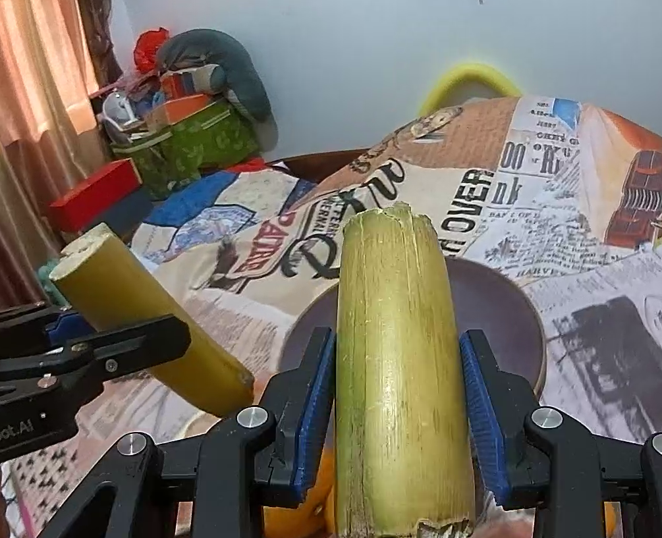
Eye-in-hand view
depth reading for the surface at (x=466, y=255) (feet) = 1.3
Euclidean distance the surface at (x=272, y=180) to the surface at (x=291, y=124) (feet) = 2.6
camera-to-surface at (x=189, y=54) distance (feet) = 5.0
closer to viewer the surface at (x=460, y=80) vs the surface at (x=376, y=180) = surface at (x=376, y=180)
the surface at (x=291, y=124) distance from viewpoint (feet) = 5.7
